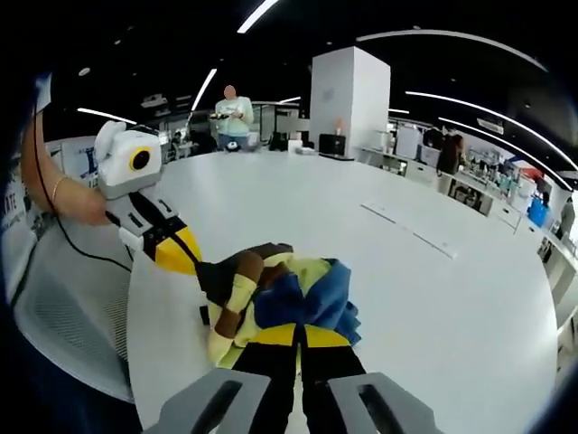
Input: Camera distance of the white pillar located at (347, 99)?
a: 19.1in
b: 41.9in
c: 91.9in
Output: c: 91.9in
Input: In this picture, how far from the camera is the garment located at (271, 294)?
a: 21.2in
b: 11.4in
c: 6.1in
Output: c: 6.1in
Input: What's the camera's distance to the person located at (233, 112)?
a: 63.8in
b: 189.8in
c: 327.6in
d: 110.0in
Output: a: 63.8in
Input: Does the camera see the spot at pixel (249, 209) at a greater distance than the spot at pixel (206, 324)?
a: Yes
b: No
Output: a: Yes
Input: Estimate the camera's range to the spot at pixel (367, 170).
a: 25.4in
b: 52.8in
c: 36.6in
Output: c: 36.6in
